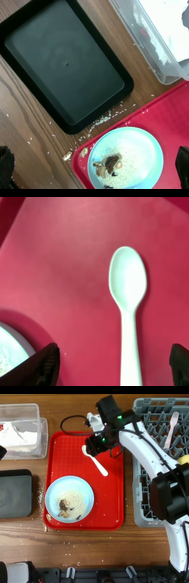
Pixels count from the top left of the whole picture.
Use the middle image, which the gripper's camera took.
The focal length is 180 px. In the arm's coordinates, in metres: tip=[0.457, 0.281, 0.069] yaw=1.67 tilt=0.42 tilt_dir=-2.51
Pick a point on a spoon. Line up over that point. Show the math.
Spoon: pixel (128, 292)
Spot straight below the gripper: (131, 319)
Error right in the picture ≈ -0.004 m
Error up in the picture ≈ 0.024 m
Picture right, in the arm's axes = (cos(yaw), sin(yaw)) = (cos(1.67), sin(1.67)) = (-0.099, 0.995)
Picture up, in the arm's axes = (-sin(yaw), cos(yaw)) = (-0.995, -0.099)
Move = error right × picture right + error up × picture up = -0.004 × (-0.099, 0.995) + 0.024 × (-0.995, -0.099) = (-0.023, -0.006) m
Goal = tip + move = (0.457, 0.281) + (-0.023, -0.006) = (0.434, 0.275) m
Distance to move = √((-0.023)² + (-0.006)²) = 0.024 m
Lined up before moving (within 0.02 m)? 0.024 ≥ 0.02, so no
